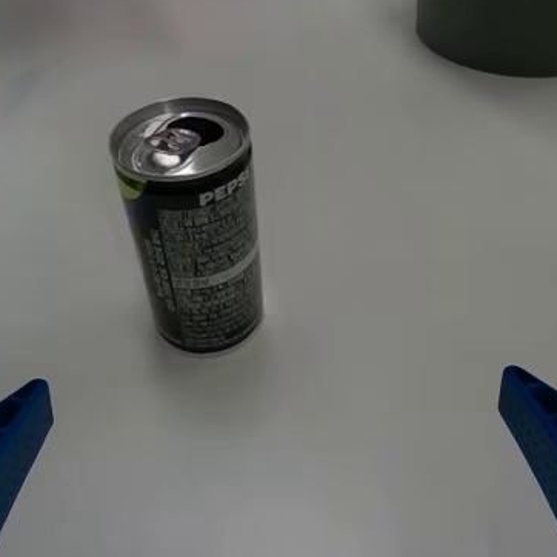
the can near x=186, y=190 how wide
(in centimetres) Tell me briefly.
For the can near x=186, y=190, the width is 4.9 centimeters.

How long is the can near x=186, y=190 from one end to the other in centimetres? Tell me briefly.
From one end to the other, the can near x=186, y=190 is roughly 10.9 centimeters.

